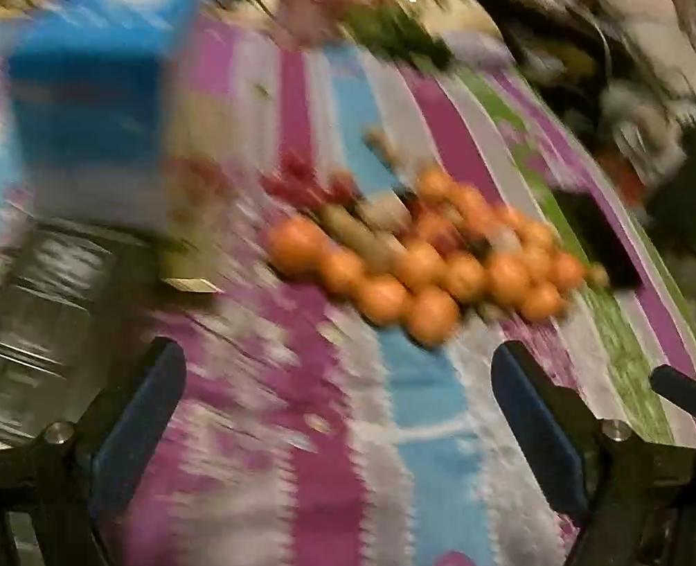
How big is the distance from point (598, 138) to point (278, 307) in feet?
5.090

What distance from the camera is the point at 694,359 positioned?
37.7 cm

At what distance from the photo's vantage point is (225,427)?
24.8 cm

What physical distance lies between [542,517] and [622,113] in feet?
4.949

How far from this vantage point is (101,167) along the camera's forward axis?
171 millimetres

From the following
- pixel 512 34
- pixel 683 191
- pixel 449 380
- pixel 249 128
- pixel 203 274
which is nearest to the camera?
pixel 203 274

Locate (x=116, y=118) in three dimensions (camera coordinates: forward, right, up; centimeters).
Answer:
(15.5, -10.1, 6.8)

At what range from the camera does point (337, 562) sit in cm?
20.5

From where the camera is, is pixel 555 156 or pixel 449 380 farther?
pixel 555 156

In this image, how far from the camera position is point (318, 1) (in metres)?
0.512

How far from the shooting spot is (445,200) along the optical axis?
1.356 feet

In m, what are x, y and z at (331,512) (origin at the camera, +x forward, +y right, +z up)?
(0.222, -0.009, -0.133)

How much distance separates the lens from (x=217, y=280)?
0.880 feet

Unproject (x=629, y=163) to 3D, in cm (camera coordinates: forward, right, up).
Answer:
(120.9, 99.0, 38.6)

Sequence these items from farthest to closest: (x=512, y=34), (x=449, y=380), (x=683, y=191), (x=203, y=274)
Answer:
(x=512, y=34)
(x=683, y=191)
(x=449, y=380)
(x=203, y=274)

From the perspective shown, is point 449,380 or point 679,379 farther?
point 449,380

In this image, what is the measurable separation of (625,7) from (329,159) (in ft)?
4.803

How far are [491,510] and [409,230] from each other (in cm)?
23.3

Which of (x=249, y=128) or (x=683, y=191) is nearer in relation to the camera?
(x=249, y=128)

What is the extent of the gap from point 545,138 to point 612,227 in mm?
184

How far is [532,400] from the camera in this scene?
89 millimetres

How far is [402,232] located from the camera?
355 mm

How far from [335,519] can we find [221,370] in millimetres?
118
